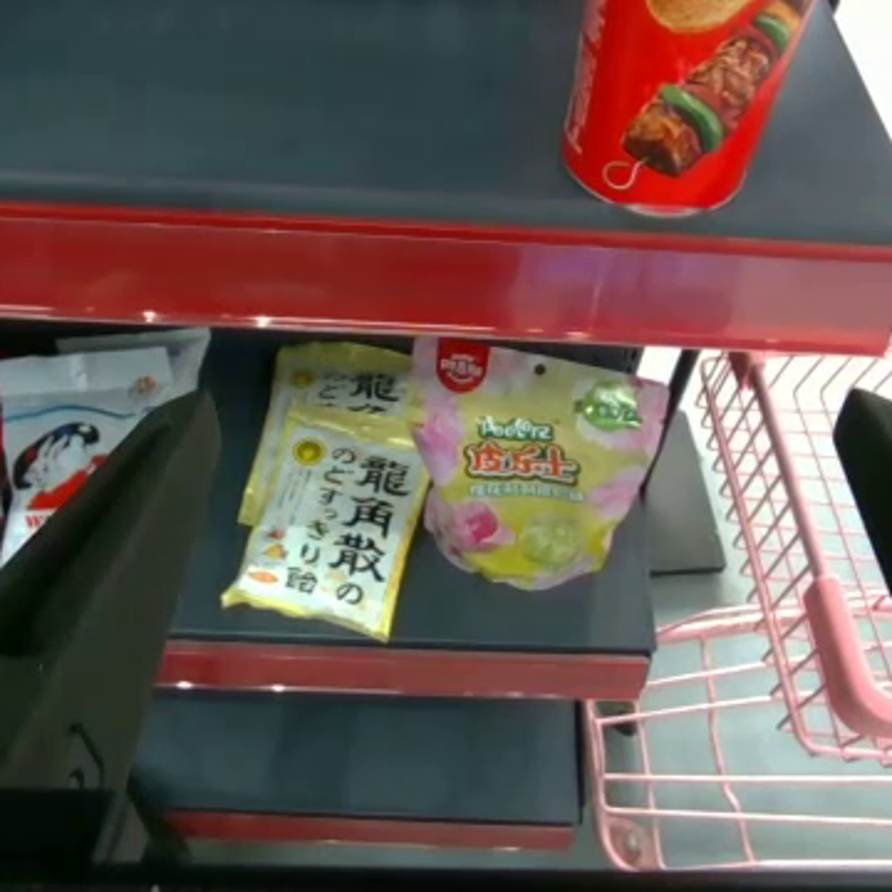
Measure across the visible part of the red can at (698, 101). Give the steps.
Real size ≈ 6.0 cm
Edge pixels: (576, 80), (766, 113)
Apparent size = √((766 - 576)² + (113 - 80)²) = 193 px
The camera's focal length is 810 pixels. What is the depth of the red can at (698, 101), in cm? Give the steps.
Distance from the camera = focal length × real size / apparent size = 810 × 6.0 / 193 = 25.2 cm
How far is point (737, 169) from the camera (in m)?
0.27
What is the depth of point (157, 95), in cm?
30.4
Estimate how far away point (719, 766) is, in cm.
102.8
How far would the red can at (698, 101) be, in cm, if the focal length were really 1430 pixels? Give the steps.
Distance from the camera = focal length × real size / apparent size = 1430 × 6.0 / 193 = 44.5 cm
